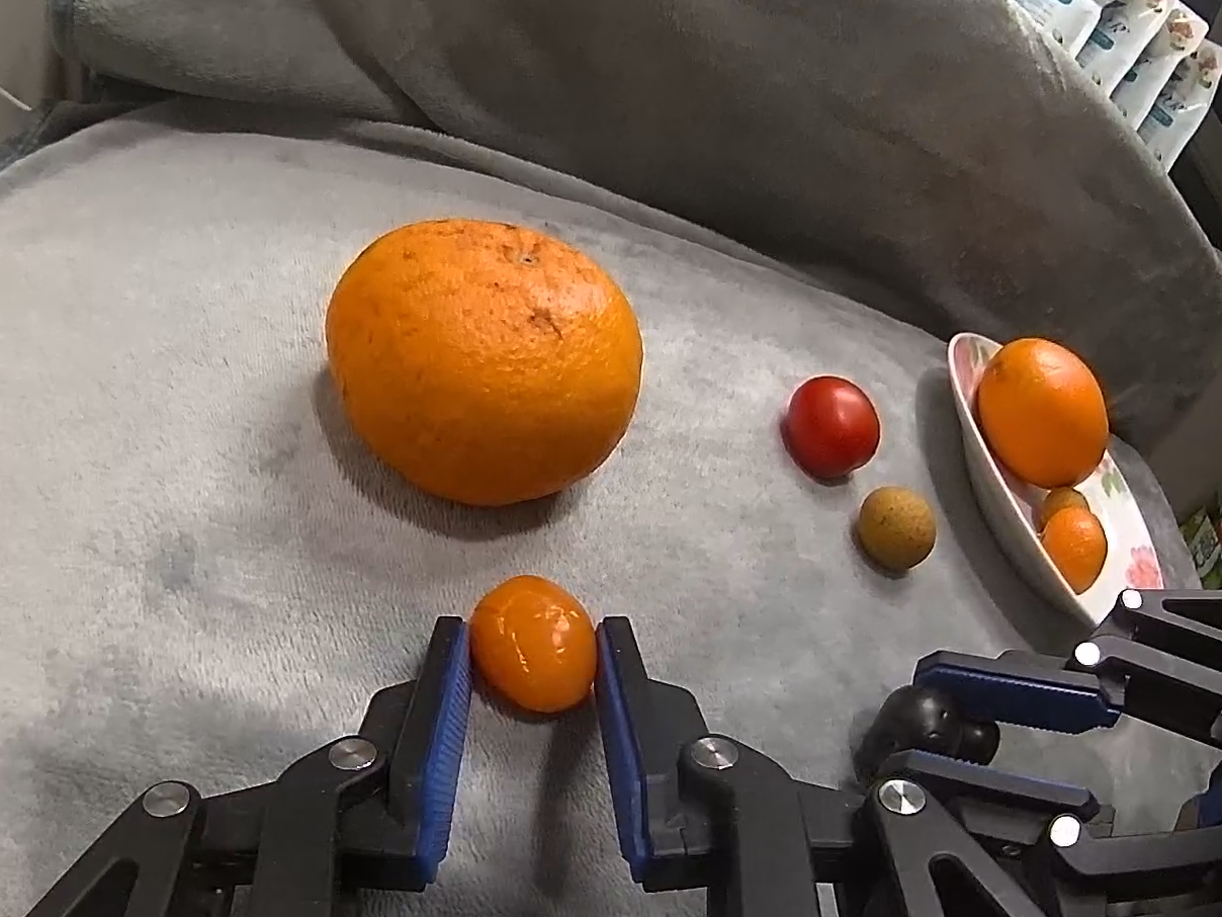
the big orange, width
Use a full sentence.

The span of the big orange from edge to edge is 67 mm.

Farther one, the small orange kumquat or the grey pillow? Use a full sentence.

From the camera's viewpoint, the farther of the small orange kumquat and the grey pillow is the grey pillow.

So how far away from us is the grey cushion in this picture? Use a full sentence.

The grey cushion is at a depth of 107 mm.

